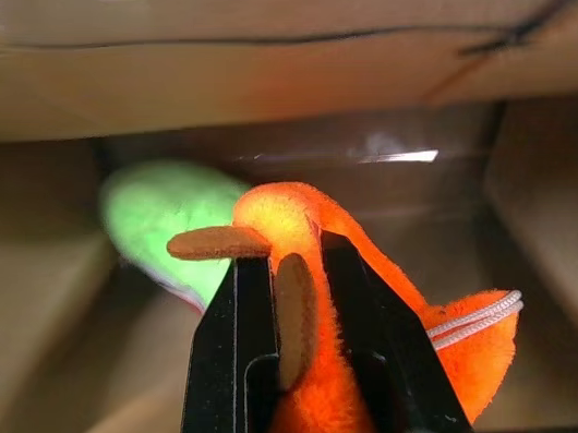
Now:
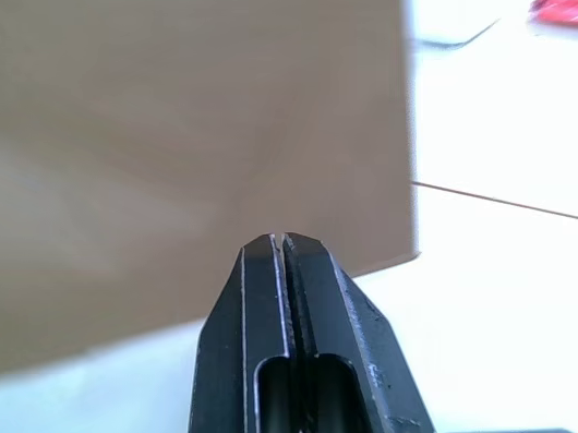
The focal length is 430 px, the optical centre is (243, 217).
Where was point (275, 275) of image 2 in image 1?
on the gripper
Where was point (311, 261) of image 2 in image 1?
on the gripper
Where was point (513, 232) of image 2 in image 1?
out of view
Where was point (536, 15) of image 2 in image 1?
out of view
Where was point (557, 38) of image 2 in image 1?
out of view
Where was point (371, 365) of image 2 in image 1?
on the gripper
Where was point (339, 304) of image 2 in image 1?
on the gripper
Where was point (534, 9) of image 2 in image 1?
out of view
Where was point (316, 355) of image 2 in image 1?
on the gripper
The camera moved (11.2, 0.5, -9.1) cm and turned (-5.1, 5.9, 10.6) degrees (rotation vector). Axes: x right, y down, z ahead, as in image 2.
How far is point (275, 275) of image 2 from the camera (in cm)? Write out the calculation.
Match in image 1: it moves with the camera, so can't triangulate
Depth by eye ≈ 7.6 cm
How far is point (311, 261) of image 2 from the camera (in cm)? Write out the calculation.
Match in image 1: it moves with the camera, so can't triangulate
Depth by eye ≈ 7.7 cm
